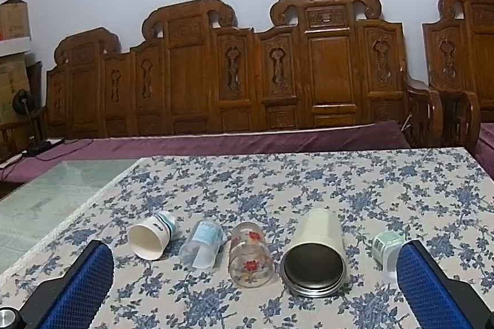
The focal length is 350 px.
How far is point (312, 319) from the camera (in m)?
0.411
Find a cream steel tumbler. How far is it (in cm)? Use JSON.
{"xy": [315, 253], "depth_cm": 44.8}
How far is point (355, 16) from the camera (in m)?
1.502
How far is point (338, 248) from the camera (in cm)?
43.2
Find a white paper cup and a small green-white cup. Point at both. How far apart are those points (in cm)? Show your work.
White paper cup: pixel (150, 237), depth ≈ 56.5 cm
Small green-white cup: pixel (388, 248), depth ≈ 44.1 cm
Gap across the image ≈ 36.0 cm
Depth gap = 56.5 - 44.1 = 12.4 cm
Straight-line distance = √(gap across the image² + depth gap²) = √(36.0² + 12.4²) = 38.1 cm
